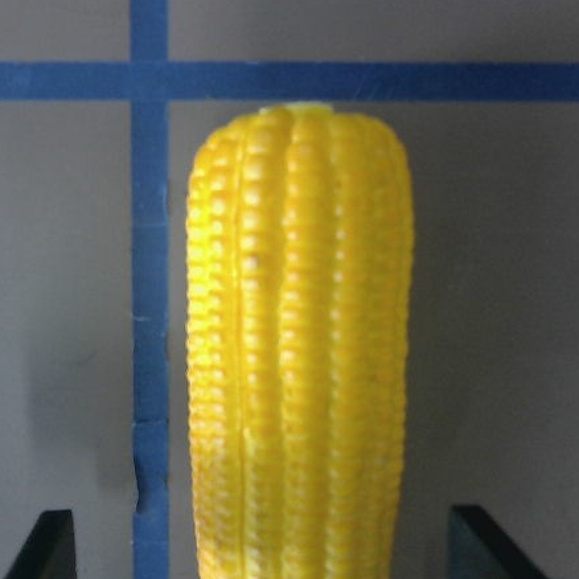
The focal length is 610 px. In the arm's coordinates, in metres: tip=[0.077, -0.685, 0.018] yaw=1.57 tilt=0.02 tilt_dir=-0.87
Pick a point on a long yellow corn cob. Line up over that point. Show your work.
Long yellow corn cob: at (300, 224)
Going straight down, the gripper lands at: (255, 521)
Error right in the image ≈ 0.006 m
Error up in the image ≈ 0.078 m
Image right, in the arm's axes = (cos(yaw), sin(yaw)) = (cos(1.57), sin(1.57)) = (0.001, 1.000)
Image up, in the arm's axes = (-sin(yaw), cos(yaw)) = (-1.000, 0.001)
Move = error right * image right + error up * image up = 0.006 * (0.001, 1.000) + 0.078 * (-1.000, 0.001) = (-0.078, 0.006) m
Goal = tip + move = (0.077, -0.685) + (-0.078, 0.006) = (-0.001, -0.679) m
Distance to move = sqrt((-0.078)^2 + 0.006^2) = 0.078 m
Lined up to begin with (within 0.02 m)? 0.078 >= 0.02, so no
